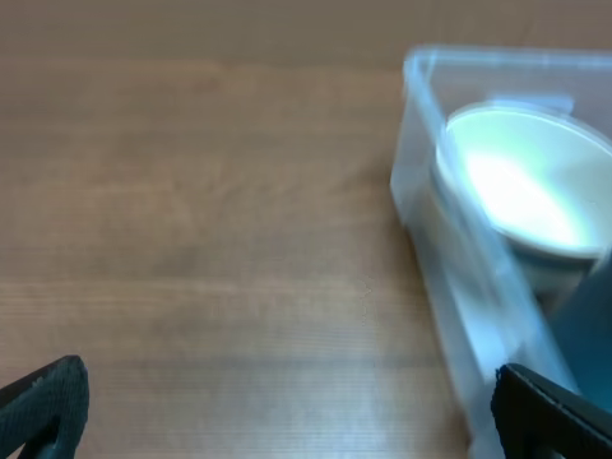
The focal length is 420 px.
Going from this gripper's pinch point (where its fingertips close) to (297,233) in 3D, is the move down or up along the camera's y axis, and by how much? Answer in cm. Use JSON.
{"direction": "up", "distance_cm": 3.0}

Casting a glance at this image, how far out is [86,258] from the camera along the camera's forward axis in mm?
362

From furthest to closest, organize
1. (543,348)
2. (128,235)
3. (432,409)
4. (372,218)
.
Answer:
(372,218)
(128,235)
(432,409)
(543,348)

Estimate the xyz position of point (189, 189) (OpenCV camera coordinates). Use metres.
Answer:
(-0.121, -0.042, 0.426)

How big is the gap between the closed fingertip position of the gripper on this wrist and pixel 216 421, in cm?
22.7

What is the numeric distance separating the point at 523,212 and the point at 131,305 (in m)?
0.37

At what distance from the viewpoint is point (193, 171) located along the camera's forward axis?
44.3 centimetres

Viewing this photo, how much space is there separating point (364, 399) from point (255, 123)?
13.44 inches

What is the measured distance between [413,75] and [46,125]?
410 mm

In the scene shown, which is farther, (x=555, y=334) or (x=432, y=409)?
(x=432, y=409)

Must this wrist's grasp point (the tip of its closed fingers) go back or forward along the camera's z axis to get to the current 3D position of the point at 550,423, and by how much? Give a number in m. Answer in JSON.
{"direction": "back", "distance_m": 0.019}

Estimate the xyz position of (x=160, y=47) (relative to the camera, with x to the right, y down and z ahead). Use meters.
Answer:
(-0.208, -0.258, 0.580)

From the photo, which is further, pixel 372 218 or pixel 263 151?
pixel 263 151

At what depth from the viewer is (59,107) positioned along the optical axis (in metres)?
0.49

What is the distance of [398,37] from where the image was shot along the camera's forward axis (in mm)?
593

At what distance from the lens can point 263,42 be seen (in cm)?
58.5

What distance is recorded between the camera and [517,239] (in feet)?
0.97

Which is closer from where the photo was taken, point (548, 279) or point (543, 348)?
point (543, 348)

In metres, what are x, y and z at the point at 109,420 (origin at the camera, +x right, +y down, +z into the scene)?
(-0.137, 0.133, 0.282)

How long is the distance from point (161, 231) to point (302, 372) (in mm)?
187

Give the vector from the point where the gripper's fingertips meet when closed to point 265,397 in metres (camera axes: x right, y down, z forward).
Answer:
(-0.026, 0.090, 0.208)

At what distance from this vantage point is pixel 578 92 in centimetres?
40.9

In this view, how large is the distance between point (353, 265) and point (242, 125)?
232mm

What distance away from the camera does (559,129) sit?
0.39 m

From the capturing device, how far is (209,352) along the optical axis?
320 mm

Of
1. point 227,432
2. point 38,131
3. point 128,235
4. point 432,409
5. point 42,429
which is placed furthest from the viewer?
point 38,131

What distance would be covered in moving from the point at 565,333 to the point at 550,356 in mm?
15
